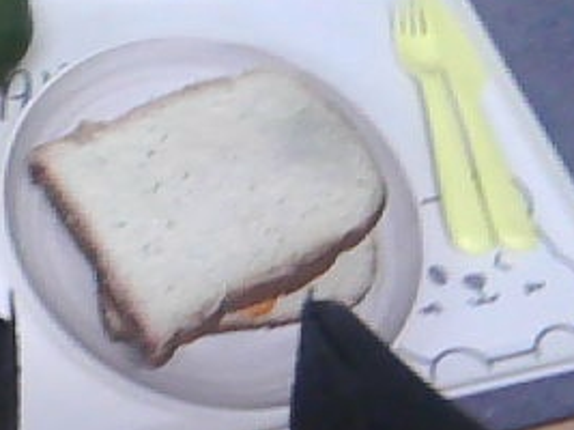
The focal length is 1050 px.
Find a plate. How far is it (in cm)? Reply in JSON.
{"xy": [244, 368], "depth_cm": 46.3}
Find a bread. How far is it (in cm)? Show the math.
Position in the image: (205, 203)
Edges: (163, 95), (273, 295)
Size in the image = √((273 - 163)² + (295 - 95)²) = 228 px
Real size ≈ 10.4 cm
Depth = focal length × real size / size in the image = 1050 × 10.4 / 228 = 47.9 cm
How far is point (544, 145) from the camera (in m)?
0.548
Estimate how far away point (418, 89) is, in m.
0.564
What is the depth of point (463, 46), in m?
0.582
